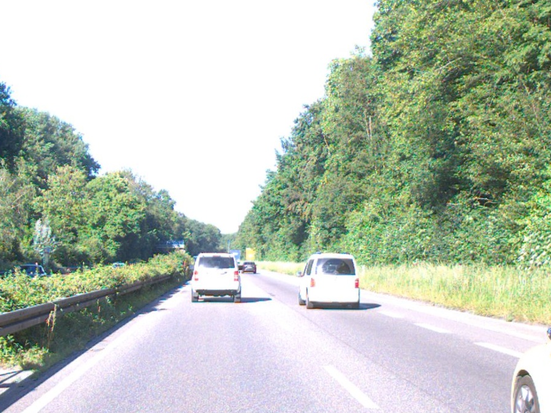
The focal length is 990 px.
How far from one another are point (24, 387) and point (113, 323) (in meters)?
10.8

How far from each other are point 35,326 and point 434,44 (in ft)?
102

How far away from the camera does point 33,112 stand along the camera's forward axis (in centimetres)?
6375

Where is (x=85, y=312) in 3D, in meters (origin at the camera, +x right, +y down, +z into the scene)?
(-4.21, 2.23, 21.60)

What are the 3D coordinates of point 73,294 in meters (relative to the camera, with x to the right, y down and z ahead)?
(-4.56, 1.90, 22.05)

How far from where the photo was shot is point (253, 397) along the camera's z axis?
439 inches

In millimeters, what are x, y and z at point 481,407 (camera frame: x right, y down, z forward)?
(2257, 2093, 10786)

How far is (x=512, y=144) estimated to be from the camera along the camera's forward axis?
3607 centimetres

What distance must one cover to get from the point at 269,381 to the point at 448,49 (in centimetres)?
3243

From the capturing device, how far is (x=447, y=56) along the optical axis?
42.6 m

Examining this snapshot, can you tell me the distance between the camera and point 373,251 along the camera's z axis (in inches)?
2764

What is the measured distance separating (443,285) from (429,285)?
8.97 feet

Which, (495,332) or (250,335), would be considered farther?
(495,332)

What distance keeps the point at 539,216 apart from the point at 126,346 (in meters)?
21.4

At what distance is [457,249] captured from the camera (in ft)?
158

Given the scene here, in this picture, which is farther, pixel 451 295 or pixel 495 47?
pixel 495 47

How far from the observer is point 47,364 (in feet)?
45.7

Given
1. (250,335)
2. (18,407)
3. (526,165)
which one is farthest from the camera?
(526,165)

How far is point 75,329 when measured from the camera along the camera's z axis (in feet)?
60.3

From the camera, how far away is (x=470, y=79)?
137ft

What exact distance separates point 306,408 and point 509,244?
28771 mm

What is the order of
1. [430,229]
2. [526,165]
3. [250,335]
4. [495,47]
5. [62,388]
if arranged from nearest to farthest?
[62,388] → [250,335] → [526,165] → [495,47] → [430,229]

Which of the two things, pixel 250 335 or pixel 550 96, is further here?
pixel 550 96
